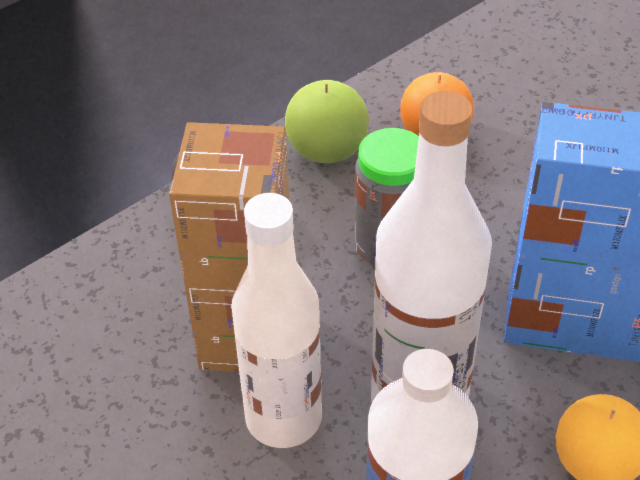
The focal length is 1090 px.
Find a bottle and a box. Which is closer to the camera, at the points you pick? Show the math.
Bottle: pixel (422, 424), depth ≈ 65.9 cm
Box: pixel (218, 222), depth ≈ 74.4 cm
Compare the depths: 65.9 < 74.4
Closer to the camera: bottle
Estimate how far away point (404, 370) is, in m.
0.649
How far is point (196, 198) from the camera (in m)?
0.728
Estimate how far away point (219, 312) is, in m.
0.819
